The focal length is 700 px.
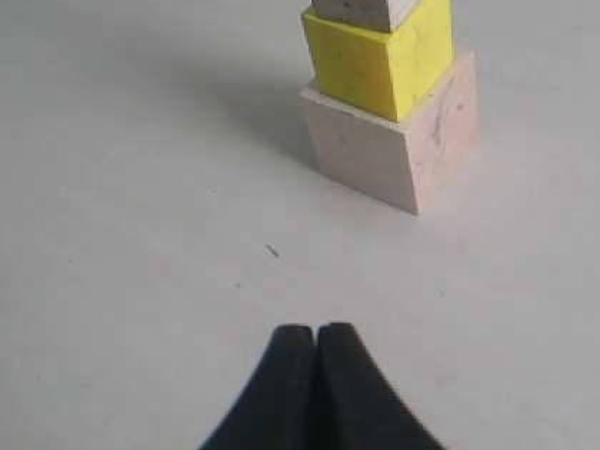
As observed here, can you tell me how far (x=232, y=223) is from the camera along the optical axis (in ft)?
1.621

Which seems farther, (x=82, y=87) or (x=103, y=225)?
(x=82, y=87)

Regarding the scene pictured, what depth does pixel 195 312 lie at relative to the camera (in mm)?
456

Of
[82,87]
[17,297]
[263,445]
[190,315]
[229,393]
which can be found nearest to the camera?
[263,445]

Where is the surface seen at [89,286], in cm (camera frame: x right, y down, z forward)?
(-14.5, 4.2, 49.0)

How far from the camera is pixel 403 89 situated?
38.8 cm

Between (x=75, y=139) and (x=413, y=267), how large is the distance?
1.034 ft

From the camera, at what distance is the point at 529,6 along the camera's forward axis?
55.9 cm

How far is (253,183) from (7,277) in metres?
0.187

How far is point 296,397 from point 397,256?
14.08 inches

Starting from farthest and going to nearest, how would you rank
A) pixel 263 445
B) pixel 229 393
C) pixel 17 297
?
pixel 17 297
pixel 229 393
pixel 263 445

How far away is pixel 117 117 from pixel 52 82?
0.099m

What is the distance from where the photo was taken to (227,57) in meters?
0.608

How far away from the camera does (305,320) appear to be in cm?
43.4

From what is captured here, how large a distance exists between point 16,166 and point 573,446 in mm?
461

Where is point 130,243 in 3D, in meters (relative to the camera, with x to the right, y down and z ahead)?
(-0.120, 0.013, 0.505)

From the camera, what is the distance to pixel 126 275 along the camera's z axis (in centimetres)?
48.8

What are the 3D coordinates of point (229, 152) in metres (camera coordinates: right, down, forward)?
(-0.054, -0.056, 0.538)

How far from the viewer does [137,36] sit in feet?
2.157

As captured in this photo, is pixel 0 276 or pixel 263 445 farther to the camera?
pixel 0 276

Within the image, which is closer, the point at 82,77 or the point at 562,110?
the point at 562,110

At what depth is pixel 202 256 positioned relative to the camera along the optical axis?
1.582ft

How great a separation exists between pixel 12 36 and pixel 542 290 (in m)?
0.570
